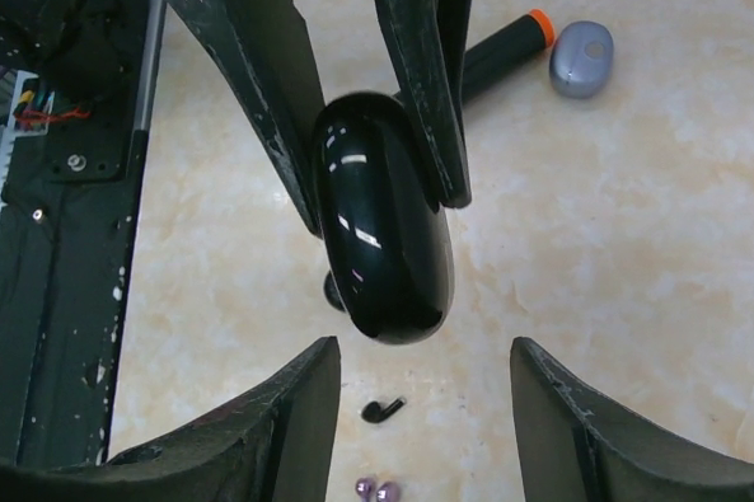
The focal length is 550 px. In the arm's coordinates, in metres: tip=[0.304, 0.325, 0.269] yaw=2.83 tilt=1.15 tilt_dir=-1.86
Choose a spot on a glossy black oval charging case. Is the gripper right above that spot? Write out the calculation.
Glossy black oval charging case: pixel (382, 210)
Going straight down, the gripper lands at: (425, 352)
Error right in the image: about -0.005 m
Error up in the image: about 0.018 m
Image right, in the arm's axes = (cos(yaw), sin(yaw)) = (cos(2.83), sin(2.83)) = (-0.952, 0.307)
Image up, in the arm's axes = (-sin(yaw), cos(yaw)) = (-0.307, -0.952)
Move = error right * image right + error up * image up = -0.005 * (-0.952, 0.307) + 0.018 * (-0.307, -0.952) = (-0.001, -0.019) m
Target = tip + move = (0.304, 0.325) + (-0.001, -0.019) = (0.303, 0.306) m
Length of the move = sqrt((-0.001)^2 + (-0.019)^2) = 0.019 m
Lined up (within 0.02 m)? 0.019 < 0.02, so yes
